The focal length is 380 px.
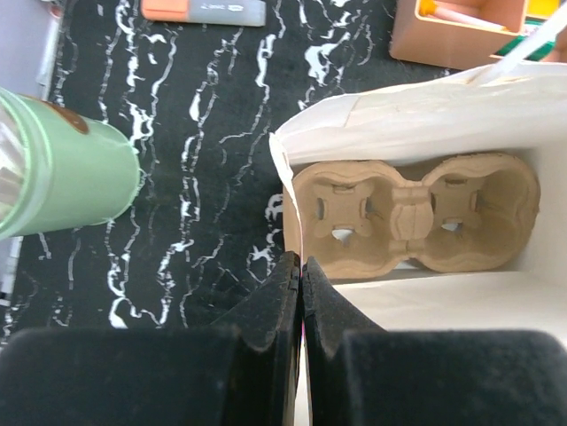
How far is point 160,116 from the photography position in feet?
1.285

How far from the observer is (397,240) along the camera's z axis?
266 mm

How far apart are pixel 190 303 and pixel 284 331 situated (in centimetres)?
34.3

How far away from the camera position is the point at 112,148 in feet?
1.167

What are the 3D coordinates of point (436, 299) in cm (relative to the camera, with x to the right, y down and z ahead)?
(10.5, 5.9, 25.5)

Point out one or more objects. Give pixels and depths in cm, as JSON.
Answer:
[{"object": "cardboard cup carrier", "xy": [412, 212], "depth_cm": 25.9}]

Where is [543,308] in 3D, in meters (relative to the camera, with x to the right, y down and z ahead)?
(0.161, 0.059, 0.225)

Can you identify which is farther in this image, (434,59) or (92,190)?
(434,59)

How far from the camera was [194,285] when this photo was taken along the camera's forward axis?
1.308 feet

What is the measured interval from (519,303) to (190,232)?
0.973 ft

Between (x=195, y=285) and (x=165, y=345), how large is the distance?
380 mm

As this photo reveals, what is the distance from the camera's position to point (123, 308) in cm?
40.5

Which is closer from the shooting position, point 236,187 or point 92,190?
point 92,190

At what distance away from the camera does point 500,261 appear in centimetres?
27.6

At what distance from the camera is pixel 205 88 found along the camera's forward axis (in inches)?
15.26

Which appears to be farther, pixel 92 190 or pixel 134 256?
pixel 134 256

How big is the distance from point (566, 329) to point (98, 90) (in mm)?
435

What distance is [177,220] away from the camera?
396 millimetres
